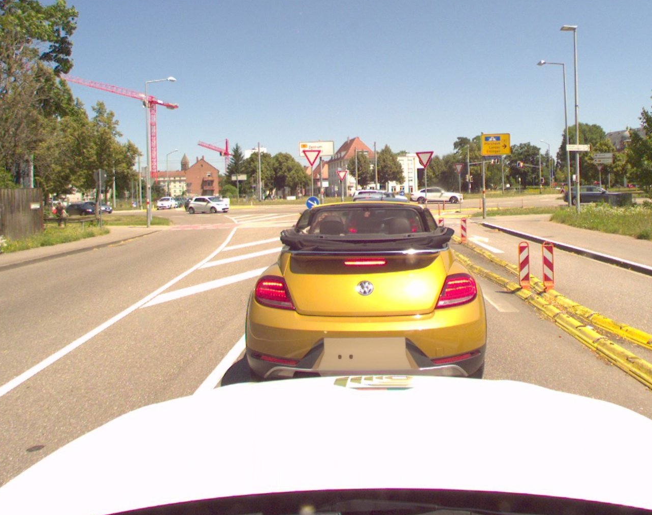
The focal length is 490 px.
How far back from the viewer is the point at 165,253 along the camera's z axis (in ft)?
49.5

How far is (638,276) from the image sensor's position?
323 inches

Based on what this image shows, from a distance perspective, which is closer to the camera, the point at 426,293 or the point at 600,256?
the point at 426,293

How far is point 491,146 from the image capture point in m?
24.4

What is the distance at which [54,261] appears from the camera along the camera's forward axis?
14666 millimetres

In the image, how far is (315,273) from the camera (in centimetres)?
356

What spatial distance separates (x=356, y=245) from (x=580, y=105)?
1953cm

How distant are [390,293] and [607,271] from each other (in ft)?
23.6

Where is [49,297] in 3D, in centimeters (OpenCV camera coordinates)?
(-450, 58, 876)

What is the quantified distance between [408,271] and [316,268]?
67 cm

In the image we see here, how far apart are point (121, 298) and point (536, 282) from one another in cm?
652

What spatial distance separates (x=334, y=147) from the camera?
25300mm

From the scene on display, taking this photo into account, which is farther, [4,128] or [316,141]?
[316,141]

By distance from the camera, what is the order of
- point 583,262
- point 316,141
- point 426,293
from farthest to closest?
1. point 316,141
2. point 583,262
3. point 426,293

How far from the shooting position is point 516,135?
23.8m

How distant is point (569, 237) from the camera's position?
1360 centimetres

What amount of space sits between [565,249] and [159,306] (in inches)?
383

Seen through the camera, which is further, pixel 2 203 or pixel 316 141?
pixel 316 141

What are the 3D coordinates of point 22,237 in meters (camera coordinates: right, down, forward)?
(-10.44, -0.81, 18.28)

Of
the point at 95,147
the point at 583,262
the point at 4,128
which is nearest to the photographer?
the point at 583,262

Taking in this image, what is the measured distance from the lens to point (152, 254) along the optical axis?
1496cm

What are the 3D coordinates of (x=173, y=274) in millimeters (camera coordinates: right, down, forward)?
(-3021, 275, 10470)

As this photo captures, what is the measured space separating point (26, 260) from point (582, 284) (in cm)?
1369
